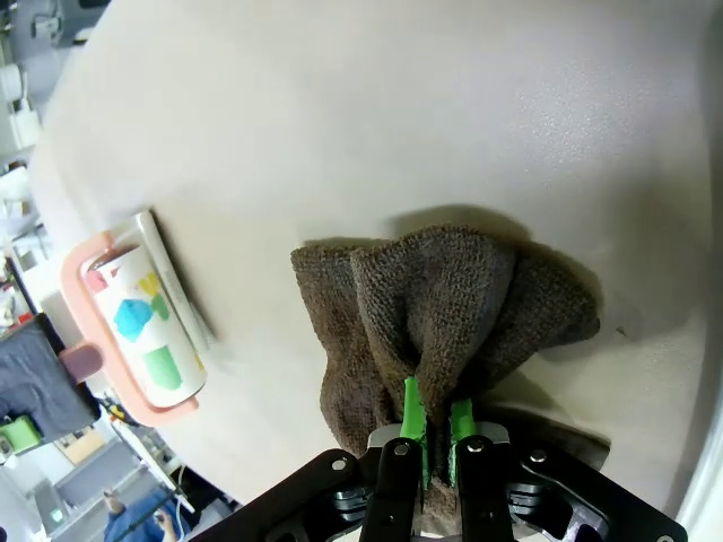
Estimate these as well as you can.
Depth comparison of pixel (279,241) and pixel (93,82): the farther is pixel (93,82).
Of pixel (594,350) and pixel (276,94), the more remote from the camera is pixel (276,94).
From the look of it, pixel (371,78) is 12cm from the camera.
